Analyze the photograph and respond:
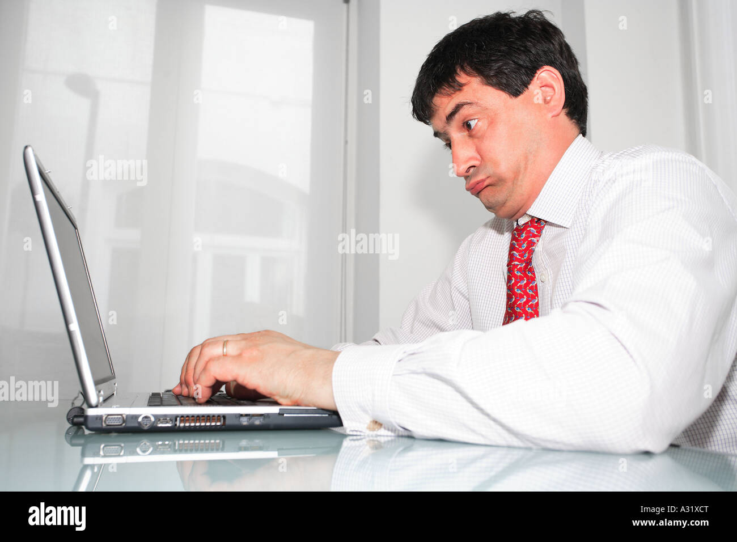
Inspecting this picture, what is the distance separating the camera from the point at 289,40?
232 centimetres

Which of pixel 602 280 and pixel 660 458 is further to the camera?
pixel 602 280

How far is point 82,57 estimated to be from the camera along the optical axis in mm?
2068

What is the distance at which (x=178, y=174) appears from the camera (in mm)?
2119

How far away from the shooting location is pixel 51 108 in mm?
2006

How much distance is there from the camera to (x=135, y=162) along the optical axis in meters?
2.08

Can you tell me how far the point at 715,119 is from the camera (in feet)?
5.87

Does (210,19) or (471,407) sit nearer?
(471,407)

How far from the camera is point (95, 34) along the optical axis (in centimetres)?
209

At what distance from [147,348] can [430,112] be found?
142cm

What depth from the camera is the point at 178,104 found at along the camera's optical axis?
2158 millimetres

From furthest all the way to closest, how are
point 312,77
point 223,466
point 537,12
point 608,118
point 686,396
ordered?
point 312,77 → point 608,118 → point 537,12 → point 686,396 → point 223,466

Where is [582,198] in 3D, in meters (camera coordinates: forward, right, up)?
(0.92, 0.36, 0.12)

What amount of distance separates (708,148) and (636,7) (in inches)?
24.0

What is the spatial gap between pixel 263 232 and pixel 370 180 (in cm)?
47

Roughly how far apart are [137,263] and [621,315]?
1.86 meters

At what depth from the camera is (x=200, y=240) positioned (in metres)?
2.12

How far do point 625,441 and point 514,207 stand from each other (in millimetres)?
630

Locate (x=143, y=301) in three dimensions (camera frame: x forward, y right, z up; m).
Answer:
(2.02, -0.82, -0.11)

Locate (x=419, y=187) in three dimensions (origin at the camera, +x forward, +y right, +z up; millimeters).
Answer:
(2025, 188, 307)

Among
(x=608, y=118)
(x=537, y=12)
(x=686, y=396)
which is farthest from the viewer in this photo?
(x=608, y=118)

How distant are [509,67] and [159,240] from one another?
4.90 ft

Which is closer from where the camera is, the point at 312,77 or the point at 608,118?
the point at 608,118
